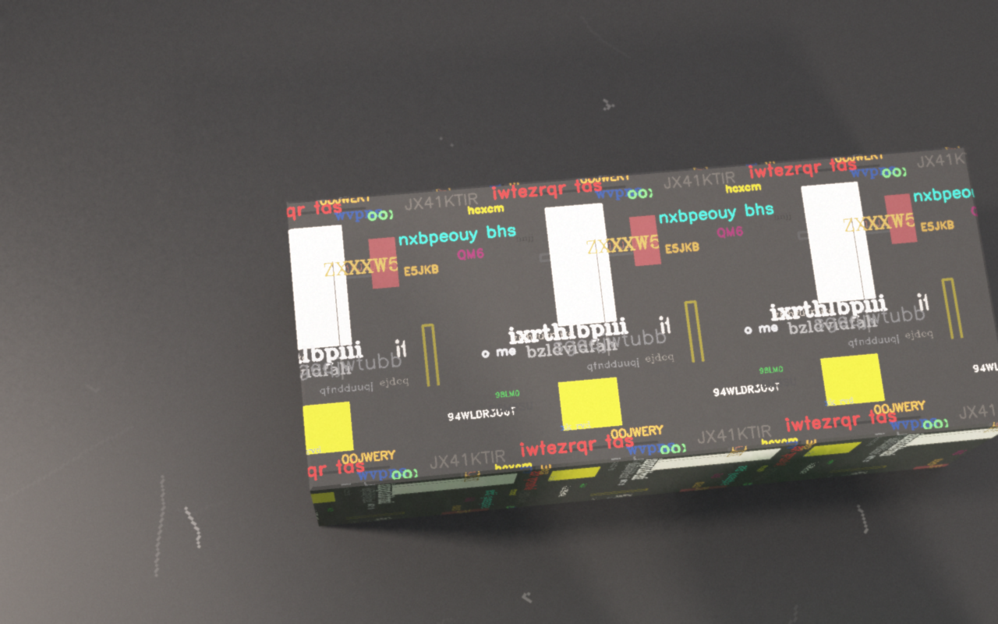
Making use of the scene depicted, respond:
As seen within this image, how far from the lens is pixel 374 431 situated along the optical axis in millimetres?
486

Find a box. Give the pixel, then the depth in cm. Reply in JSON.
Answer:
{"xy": [641, 333], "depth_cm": 49.6}

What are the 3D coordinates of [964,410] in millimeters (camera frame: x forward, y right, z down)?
(496, 122, 26)

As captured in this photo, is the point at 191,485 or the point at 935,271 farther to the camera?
the point at 191,485

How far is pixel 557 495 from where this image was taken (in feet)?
1.751

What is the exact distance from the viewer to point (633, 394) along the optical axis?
492 millimetres

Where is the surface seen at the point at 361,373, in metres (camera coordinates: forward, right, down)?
(0.489, -0.035, 0.016)

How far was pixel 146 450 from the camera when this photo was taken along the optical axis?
54.7cm

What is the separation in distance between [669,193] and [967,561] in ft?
0.478

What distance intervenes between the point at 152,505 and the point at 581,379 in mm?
136

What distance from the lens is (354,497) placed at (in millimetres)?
499

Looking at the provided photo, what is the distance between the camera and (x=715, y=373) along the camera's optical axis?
1.623 ft

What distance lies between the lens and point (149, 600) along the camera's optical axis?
536mm

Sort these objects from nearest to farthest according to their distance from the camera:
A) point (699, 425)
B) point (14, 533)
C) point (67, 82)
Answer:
point (699, 425)
point (14, 533)
point (67, 82)

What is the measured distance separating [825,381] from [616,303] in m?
0.058

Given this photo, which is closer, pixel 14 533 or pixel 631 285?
pixel 631 285

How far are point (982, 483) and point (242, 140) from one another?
0.242 meters

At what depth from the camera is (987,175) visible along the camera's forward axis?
582mm
